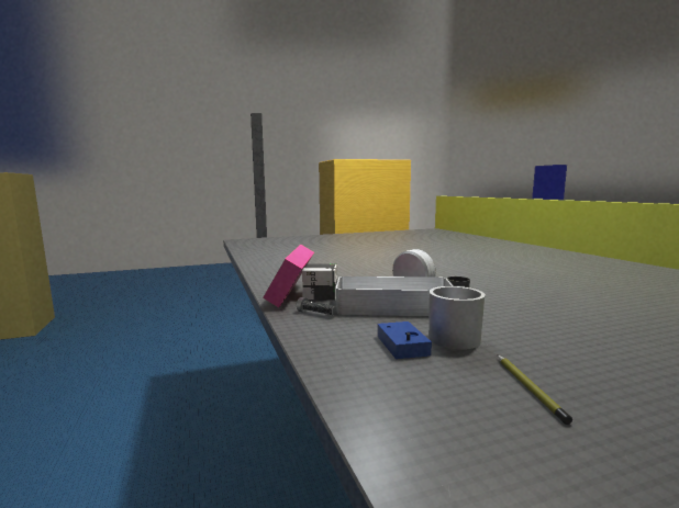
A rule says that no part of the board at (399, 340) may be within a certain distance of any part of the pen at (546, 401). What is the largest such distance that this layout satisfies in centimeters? 8.0 centimetres.
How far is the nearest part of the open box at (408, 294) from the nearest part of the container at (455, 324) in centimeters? 6.2 centimetres.
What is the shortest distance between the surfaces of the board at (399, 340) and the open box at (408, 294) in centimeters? 8.1 centimetres.
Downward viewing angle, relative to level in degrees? 10 degrees.
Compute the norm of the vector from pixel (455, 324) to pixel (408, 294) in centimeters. 14.1 centimetres.
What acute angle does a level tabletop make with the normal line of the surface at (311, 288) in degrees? 0 degrees.
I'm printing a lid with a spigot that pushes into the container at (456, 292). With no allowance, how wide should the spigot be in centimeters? 6.3 centimetres.
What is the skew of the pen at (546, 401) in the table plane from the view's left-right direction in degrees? 86 degrees.
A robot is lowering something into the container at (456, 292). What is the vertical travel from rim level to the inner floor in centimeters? 6.3 centimetres.
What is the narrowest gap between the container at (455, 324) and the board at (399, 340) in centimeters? 2.0 centimetres.
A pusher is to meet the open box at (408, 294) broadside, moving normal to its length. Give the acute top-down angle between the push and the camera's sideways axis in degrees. 86 degrees.
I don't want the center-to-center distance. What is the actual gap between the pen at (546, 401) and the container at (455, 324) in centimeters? 3.6 centimetres.
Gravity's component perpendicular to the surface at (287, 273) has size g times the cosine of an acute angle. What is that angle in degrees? 90 degrees.
